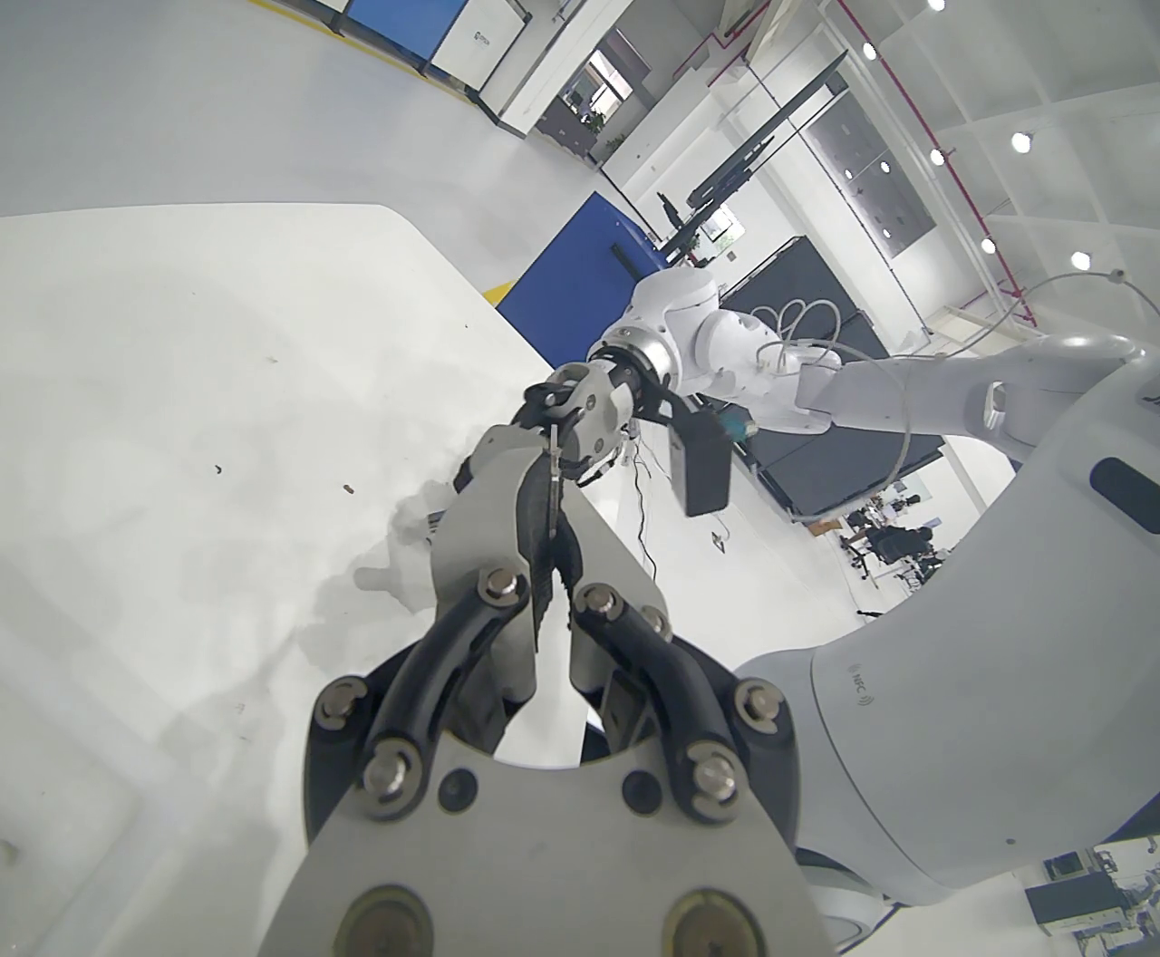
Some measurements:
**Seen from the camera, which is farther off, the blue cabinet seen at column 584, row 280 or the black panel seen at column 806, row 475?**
the black panel

